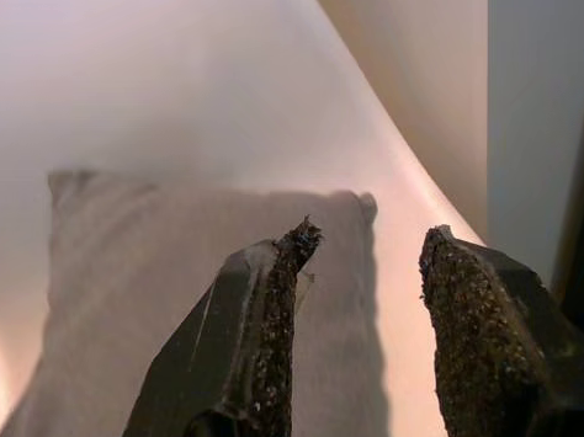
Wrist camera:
Find out if the point at column 72, row 246 is farther than 7.3 inches from the camera
Answer yes or no.
Yes.
For this image, determine the depth of the point at column 248, row 319. Use inches.
2.9
Guess how far the pillow at column 137, row 277 is from the lens. Use inches.
13.7
